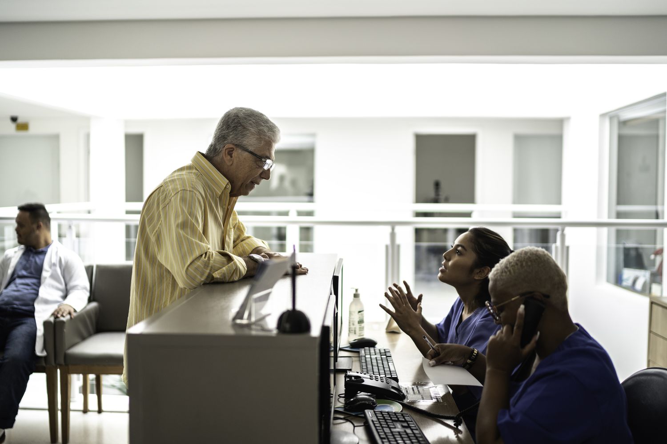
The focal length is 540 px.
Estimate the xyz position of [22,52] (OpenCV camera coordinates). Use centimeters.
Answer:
(-201, -110, 349)

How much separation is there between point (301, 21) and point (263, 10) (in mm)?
265

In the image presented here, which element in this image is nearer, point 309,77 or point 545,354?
point 545,354

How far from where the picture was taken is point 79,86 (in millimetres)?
5789

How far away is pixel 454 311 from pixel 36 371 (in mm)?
2288

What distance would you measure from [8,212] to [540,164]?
694 cm

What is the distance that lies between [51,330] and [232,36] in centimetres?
202

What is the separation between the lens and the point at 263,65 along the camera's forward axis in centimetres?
503

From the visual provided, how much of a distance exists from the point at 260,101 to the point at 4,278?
4268mm

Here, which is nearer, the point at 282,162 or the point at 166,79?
the point at 166,79

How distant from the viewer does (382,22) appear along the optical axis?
3.34 m

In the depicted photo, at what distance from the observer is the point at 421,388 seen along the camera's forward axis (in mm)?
1689

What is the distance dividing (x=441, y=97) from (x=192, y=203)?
558 cm

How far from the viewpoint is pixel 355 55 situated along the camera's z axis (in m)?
3.37

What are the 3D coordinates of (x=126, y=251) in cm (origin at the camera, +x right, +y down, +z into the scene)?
(-154, 22, 404)

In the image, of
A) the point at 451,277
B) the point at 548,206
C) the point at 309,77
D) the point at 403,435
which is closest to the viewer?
the point at 403,435

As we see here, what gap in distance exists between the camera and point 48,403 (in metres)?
2.90

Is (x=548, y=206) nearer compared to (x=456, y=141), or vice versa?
(x=548, y=206)

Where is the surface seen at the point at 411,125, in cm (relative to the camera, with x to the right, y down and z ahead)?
(117, -145, 808)

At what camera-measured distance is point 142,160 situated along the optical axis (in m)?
8.59

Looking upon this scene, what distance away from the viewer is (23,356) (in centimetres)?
284

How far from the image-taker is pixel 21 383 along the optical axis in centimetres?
281

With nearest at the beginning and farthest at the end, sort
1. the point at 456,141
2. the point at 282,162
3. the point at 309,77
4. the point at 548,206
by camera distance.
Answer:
the point at 309,77 → the point at 548,206 → the point at 282,162 → the point at 456,141
